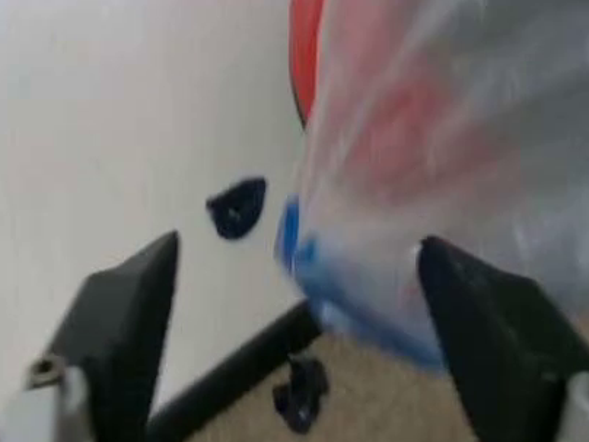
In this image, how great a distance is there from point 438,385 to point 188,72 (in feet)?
1.165

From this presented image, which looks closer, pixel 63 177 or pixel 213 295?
pixel 63 177

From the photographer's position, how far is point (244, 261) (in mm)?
506

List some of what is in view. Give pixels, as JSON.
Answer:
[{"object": "bag", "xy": [497, 102]}]

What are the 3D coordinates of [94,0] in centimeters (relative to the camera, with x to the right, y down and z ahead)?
(-15.2, -12.5, 35.7)

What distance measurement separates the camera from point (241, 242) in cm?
49.6

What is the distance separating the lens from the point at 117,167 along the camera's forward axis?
40.4cm

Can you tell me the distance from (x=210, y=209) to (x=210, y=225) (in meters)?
0.013

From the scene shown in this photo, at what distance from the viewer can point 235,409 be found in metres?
0.546

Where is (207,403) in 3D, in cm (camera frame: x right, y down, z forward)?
(-10.0, 15.8, 53.2)

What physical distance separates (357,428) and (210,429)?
169mm

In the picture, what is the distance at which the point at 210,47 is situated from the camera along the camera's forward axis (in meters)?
0.417

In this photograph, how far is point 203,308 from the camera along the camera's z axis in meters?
0.497

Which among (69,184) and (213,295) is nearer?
(69,184)

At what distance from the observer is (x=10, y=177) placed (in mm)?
360

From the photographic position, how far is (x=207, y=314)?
1.646ft

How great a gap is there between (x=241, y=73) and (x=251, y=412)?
0.286 m
